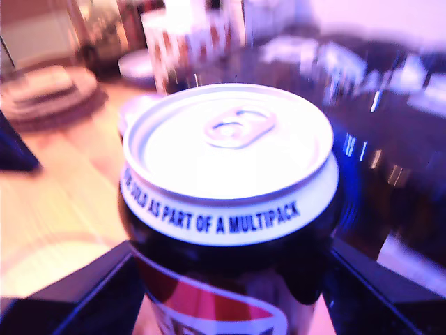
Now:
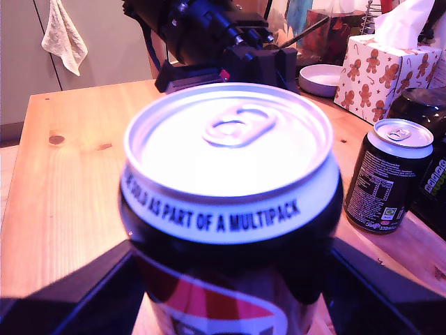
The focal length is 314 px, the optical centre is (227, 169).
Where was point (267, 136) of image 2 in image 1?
moved
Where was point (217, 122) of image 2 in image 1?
moved
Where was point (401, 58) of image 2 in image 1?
[186, 36]
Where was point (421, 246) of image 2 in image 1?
hidden
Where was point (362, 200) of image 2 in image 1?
hidden
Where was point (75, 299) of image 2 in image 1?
on the gripper
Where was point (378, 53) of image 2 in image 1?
[167, 35]
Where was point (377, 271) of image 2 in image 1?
on the gripper
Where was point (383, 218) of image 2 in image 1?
hidden
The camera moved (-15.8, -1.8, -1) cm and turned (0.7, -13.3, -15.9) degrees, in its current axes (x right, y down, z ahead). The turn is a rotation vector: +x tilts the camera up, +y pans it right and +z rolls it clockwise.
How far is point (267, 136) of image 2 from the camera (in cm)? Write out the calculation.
Match in image 1: it moved, so can't triangulate
Depth by eye ≈ 8.5 cm
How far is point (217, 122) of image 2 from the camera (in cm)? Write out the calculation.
Match in image 1: it moved, so can't triangulate
Depth by eye ≈ 9.1 cm
